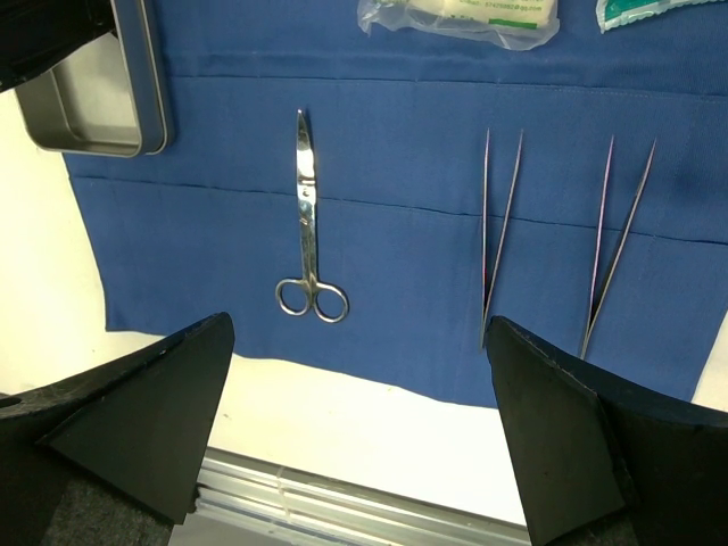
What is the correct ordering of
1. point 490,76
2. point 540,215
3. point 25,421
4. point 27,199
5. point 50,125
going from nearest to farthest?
point 25,421, point 490,76, point 540,215, point 50,125, point 27,199

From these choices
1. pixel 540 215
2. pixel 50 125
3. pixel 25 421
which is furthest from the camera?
pixel 50 125

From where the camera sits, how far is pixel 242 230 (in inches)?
11.60

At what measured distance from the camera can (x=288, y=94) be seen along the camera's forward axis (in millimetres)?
246

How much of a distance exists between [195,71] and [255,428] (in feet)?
0.923

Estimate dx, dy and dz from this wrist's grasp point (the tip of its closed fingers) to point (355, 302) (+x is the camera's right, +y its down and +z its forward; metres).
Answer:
(-0.006, 0.002, 0.143)

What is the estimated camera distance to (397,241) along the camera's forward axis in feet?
0.869

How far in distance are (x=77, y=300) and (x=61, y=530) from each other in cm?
36.9

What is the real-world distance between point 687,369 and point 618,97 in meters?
0.153

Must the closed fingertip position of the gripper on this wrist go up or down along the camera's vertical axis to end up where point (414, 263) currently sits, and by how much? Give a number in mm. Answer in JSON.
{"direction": "up", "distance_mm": 23}

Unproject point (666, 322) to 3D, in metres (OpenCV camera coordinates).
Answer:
(0.157, 0.028, 0.237)

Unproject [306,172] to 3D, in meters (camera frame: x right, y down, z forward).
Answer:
(-0.039, -0.058, 0.262)

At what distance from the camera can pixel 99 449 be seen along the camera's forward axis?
79 mm

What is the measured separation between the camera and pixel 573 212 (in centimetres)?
22.7

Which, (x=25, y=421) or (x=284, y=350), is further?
(x=284, y=350)

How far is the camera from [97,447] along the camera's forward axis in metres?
0.078

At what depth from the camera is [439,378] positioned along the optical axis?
0.298 metres

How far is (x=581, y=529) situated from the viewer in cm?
8.2

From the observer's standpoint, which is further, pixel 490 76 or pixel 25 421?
pixel 490 76

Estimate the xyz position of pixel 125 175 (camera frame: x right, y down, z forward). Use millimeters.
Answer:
(-170, -65, 305)

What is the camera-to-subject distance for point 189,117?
271mm

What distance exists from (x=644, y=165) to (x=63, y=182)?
0.376m

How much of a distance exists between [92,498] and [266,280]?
23.3cm

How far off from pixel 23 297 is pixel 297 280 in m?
0.287

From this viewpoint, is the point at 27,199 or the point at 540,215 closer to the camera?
the point at 540,215

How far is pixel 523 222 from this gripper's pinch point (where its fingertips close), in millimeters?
130

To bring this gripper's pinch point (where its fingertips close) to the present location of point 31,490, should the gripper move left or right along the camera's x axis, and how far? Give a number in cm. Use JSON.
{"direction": "left", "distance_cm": 4.4}
